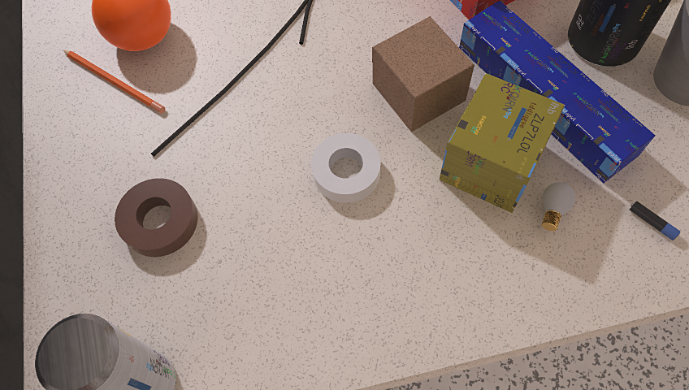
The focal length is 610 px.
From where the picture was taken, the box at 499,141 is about 0.507 m away.
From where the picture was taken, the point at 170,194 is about 0.557 m away.
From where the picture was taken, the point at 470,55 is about 0.628 m away.
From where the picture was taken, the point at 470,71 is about 0.561 m away.
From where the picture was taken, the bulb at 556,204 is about 0.532 m away.
